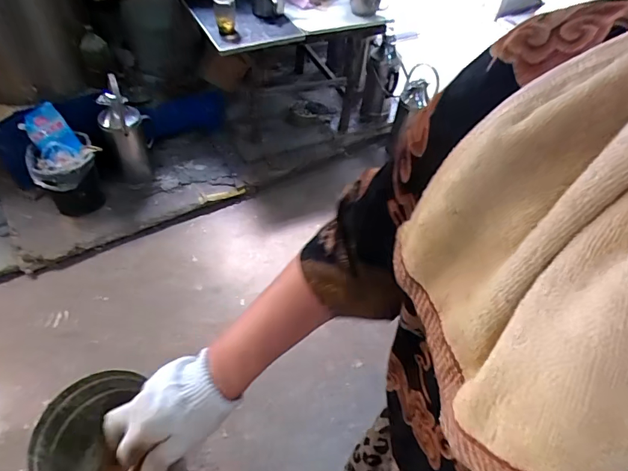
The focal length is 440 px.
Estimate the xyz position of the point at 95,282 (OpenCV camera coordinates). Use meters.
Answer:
(-0.733, 0.157, 1.449)

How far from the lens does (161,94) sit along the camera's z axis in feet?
5.387

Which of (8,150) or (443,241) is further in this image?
(8,150)

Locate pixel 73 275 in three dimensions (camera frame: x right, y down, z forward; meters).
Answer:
(-0.813, 0.136, 1.458)

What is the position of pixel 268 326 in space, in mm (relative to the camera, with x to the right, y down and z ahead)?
(-47, 93, 449)

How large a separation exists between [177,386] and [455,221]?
0.342 meters

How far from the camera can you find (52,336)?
137.6 centimetres

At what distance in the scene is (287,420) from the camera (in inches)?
50.06

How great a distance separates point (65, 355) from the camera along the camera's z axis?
133.7 cm

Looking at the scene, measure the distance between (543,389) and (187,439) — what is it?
382 mm

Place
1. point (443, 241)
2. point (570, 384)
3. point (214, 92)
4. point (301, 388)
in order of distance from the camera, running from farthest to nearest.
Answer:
point (214, 92)
point (301, 388)
point (443, 241)
point (570, 384)

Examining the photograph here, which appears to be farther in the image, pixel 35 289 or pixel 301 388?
pixel 35 289

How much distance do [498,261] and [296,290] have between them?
26.1cm

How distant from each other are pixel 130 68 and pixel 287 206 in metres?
0.755

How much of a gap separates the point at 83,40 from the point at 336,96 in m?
0.935

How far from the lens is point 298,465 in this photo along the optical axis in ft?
3.965

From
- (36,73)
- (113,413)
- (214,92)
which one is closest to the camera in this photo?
(113,413)

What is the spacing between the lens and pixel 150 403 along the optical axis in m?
0.431

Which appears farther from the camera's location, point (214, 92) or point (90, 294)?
point (214, 92)

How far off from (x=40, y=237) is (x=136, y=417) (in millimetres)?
1366

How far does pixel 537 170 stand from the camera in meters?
0.185

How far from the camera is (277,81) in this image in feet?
6.196

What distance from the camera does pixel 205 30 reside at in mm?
1404
